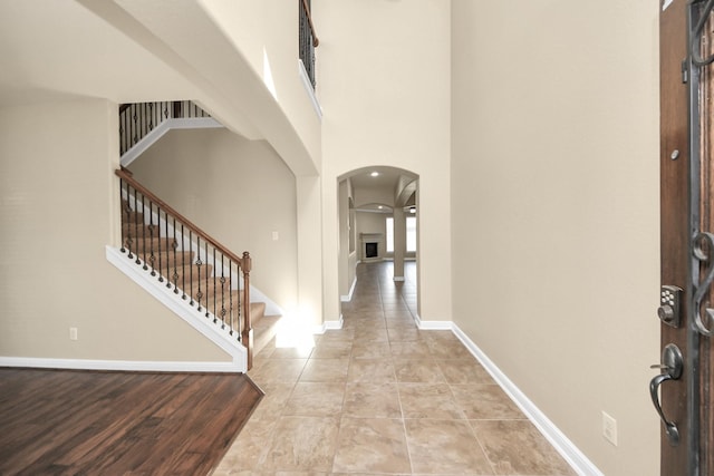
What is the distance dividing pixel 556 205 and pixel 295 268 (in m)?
3.32

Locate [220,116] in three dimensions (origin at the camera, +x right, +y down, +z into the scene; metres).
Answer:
(-1.55, -1.38, 3.38)

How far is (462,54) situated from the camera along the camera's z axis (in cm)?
356

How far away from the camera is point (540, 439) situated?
1.93 metres

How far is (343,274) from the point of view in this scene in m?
6.04

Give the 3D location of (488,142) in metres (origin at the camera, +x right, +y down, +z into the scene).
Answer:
(1.26, -0.92, 2.87)

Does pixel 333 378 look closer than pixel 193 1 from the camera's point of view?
No

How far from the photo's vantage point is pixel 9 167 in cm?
301

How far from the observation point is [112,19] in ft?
5.74

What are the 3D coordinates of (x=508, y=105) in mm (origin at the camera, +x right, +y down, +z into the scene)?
(1245, -1093, 2451)

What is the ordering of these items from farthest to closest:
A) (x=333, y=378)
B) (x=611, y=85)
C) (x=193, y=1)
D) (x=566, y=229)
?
1. (x=333, y=378)
2. (x=566, y=229)
3. (x=611, y=85)
4. (x=193, y=1)

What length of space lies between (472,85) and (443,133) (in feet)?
2.87

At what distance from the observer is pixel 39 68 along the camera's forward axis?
7.77 ft

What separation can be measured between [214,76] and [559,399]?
280 cm

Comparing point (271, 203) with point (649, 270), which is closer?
point (649, 270)

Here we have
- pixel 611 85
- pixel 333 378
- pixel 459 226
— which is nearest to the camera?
pixel 611 85

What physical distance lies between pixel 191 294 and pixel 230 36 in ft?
8.92

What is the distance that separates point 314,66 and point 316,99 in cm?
62

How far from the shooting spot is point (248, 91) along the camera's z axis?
1834mm

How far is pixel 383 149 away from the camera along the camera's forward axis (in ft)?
13.6

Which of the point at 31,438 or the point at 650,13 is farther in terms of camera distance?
the point at 31,438

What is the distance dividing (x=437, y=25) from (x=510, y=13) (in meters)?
2.00

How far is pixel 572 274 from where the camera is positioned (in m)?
1.71
